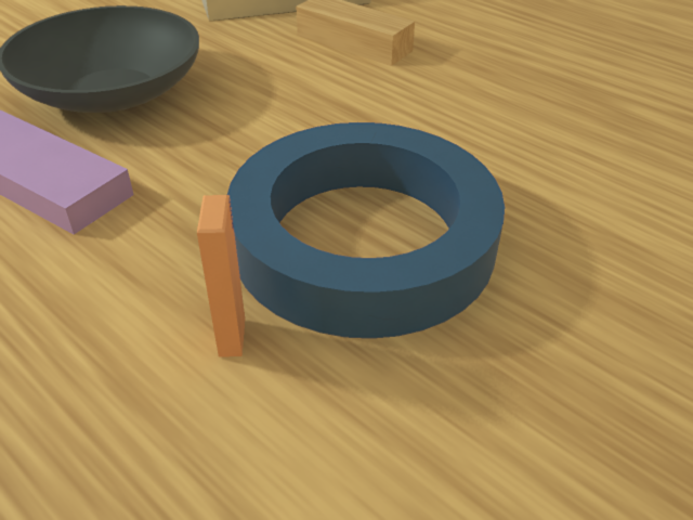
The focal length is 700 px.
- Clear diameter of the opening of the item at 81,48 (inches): 3.9
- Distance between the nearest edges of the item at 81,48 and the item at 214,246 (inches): 5.5
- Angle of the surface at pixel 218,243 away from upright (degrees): 0
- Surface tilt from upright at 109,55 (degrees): 59
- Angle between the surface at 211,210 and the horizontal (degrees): 0
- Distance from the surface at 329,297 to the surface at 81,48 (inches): 10.0
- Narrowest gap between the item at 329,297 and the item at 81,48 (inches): 3.1
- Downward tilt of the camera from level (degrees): 42
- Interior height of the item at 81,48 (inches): 1.0
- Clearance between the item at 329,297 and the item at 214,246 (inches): 0.4
